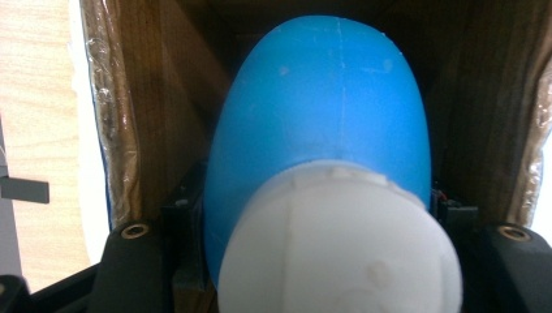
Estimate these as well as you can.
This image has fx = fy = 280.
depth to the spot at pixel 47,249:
10.9 in
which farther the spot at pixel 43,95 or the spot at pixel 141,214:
the spot at pixel 43,95
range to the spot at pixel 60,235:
10.8 in
